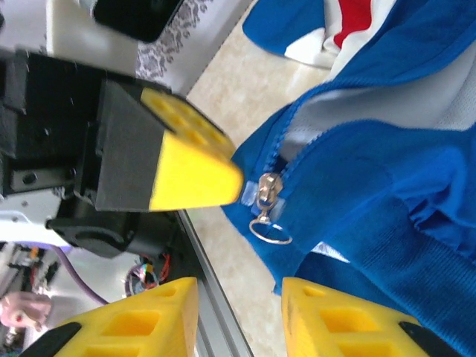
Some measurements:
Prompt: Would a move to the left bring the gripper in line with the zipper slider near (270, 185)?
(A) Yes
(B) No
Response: (B)

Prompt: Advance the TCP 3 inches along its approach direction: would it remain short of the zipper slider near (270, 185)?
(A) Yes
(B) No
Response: (B)

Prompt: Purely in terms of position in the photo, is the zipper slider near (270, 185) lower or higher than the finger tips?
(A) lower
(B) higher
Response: (B)

